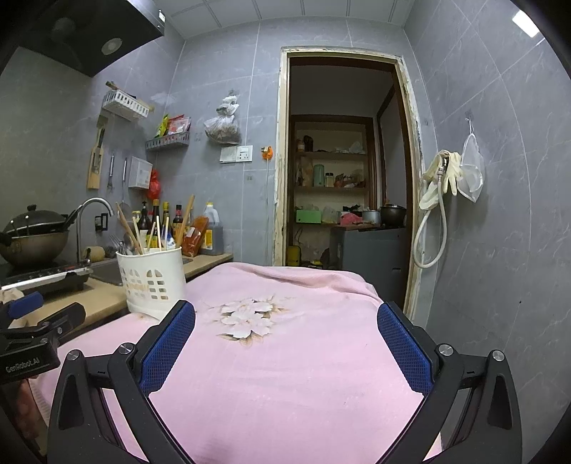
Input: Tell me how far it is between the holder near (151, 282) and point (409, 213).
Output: around 117 centimetres
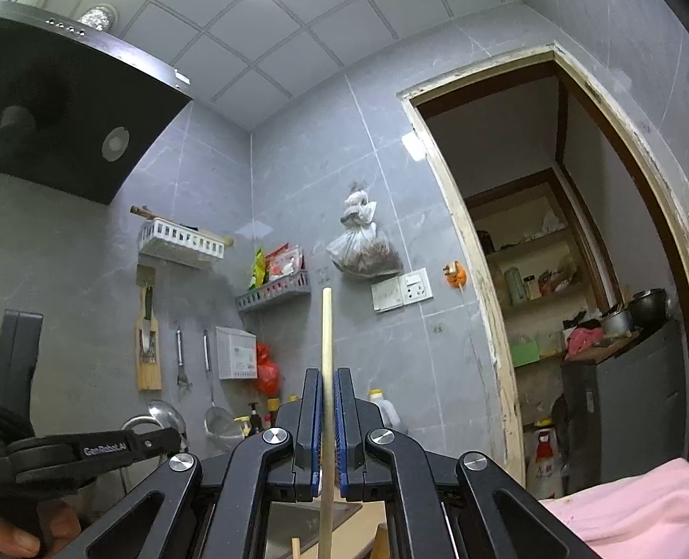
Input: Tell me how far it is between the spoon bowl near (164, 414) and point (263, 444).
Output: around 19 centimetres
